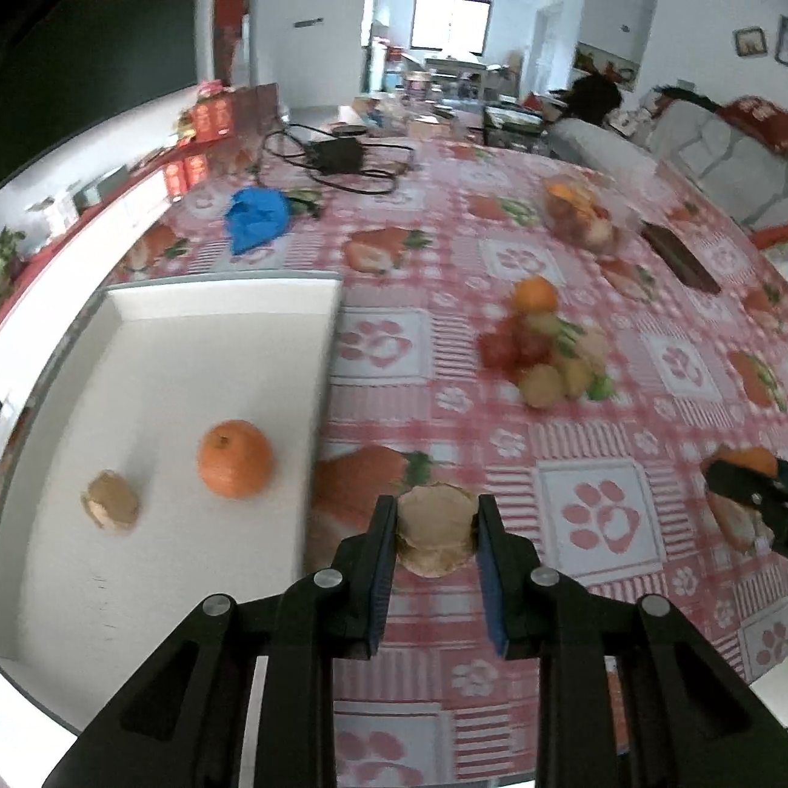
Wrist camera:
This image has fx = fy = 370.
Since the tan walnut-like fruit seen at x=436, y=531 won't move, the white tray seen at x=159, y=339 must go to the right in the image to meet it.
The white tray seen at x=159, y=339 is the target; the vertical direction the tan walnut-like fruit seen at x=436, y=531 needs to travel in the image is up.
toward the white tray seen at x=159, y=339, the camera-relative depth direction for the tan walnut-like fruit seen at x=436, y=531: farther
